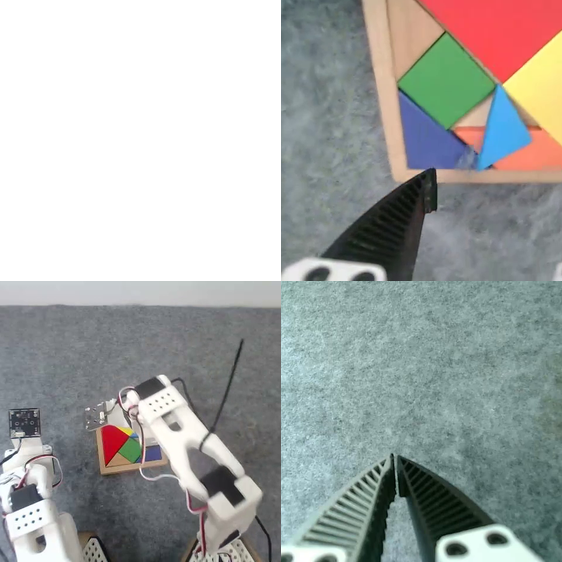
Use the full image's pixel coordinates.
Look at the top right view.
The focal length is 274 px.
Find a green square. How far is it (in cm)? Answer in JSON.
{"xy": [445, 81], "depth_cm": 13.5}
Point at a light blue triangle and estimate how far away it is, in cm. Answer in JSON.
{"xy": [503, 131], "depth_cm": 14.7}
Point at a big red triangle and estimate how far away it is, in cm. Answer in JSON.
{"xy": [508, 19], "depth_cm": 12.2}
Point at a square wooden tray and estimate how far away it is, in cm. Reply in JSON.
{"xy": [387, 111], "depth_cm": 14.4}
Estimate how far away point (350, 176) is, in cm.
17.4
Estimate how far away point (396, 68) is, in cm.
13.5
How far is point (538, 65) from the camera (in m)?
0.13
